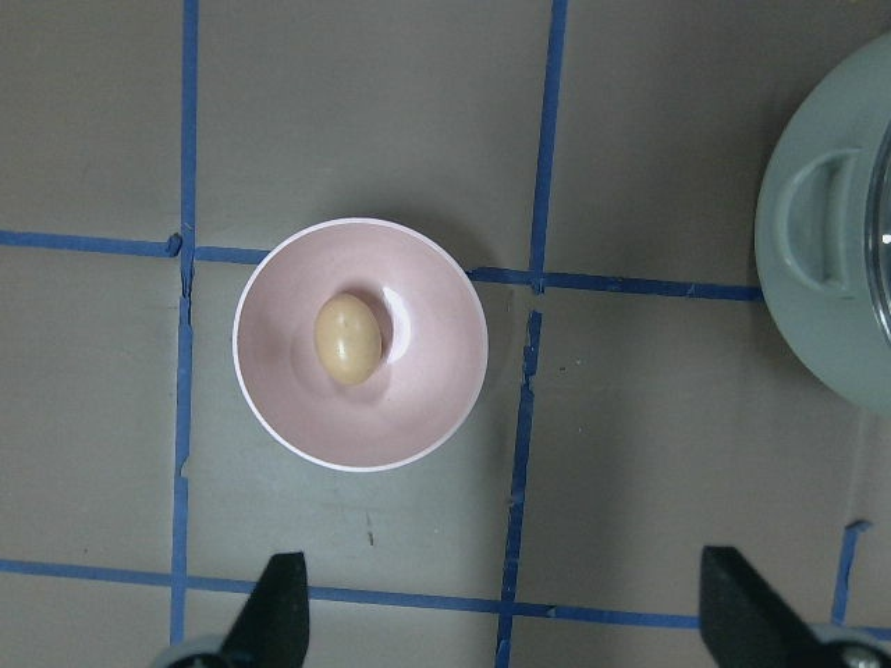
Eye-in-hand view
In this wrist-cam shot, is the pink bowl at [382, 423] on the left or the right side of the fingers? Left!
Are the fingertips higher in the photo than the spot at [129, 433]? No.
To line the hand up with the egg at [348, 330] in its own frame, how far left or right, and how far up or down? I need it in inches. Shift 3.0 in left and 1.4 in up.
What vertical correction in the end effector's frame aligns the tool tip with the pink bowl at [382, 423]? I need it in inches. You'd move 1.1 in down.
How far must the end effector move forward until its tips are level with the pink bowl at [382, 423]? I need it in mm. 262 mm in the pointing direction.
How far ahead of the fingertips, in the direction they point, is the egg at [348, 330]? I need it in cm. About 24.6 cm along the axis.
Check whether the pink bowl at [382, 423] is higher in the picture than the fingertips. Yes.
